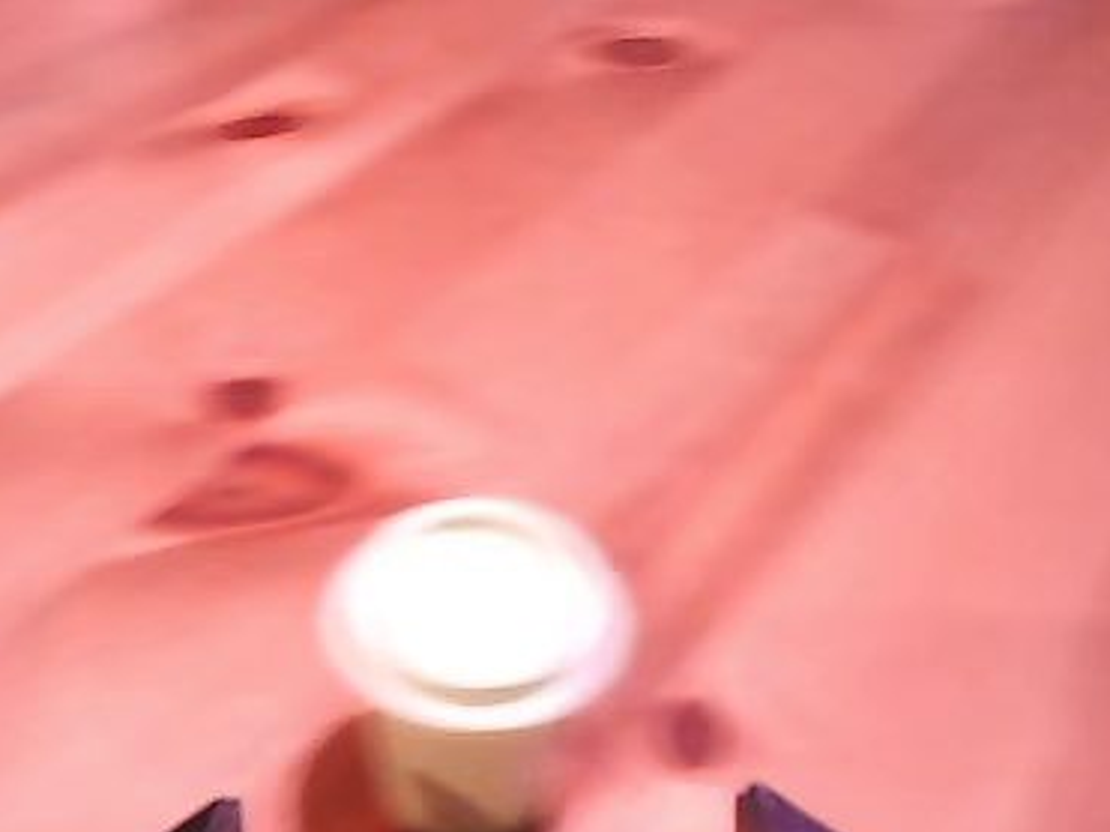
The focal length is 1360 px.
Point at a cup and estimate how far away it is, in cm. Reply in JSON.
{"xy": [477, 621], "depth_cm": 17.0}
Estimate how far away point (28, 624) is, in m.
0.22
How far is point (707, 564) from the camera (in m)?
0.24
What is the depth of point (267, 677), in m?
0.21
